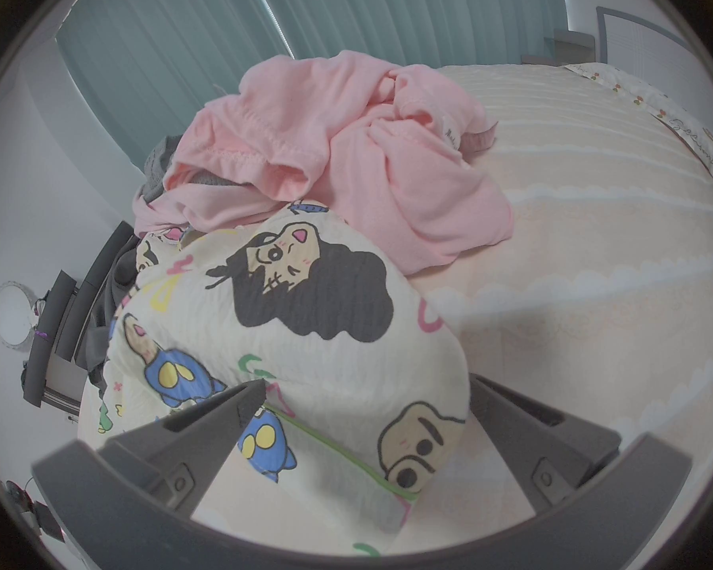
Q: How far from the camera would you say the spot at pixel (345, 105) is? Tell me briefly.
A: I'd say 3.2 inches.
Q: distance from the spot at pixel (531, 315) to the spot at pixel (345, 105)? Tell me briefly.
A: ~5.4 inches
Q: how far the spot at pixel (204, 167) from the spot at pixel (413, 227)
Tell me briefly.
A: Roughly 4.7 inches in a straight line.
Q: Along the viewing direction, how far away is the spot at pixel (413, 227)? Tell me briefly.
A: It's 3.3 inches away.
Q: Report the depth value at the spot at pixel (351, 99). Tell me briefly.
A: Roughly 3.2 inches.
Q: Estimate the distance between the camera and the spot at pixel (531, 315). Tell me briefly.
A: Approximately 3.1 inches.
